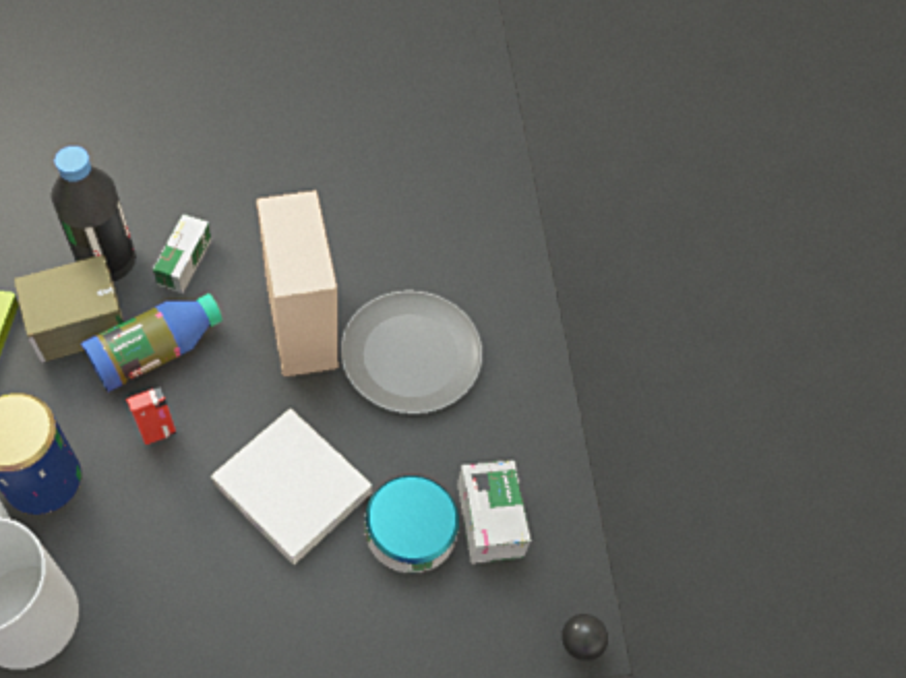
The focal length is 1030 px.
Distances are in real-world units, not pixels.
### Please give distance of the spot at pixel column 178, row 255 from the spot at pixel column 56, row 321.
14.5 centimeters

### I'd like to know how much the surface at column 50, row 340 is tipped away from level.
89°

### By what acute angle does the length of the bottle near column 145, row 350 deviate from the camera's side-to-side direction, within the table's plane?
35°

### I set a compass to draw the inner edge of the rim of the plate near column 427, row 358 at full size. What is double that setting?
13.8 centimeters

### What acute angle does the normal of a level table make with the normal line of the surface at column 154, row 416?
90°

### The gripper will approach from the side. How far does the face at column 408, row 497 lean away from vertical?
90°

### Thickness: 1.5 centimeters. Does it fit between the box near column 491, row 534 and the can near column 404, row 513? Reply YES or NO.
NO

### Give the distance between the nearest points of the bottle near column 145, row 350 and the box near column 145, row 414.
4.8 centimeters

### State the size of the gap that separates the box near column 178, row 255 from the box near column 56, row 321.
4.3 centimeters

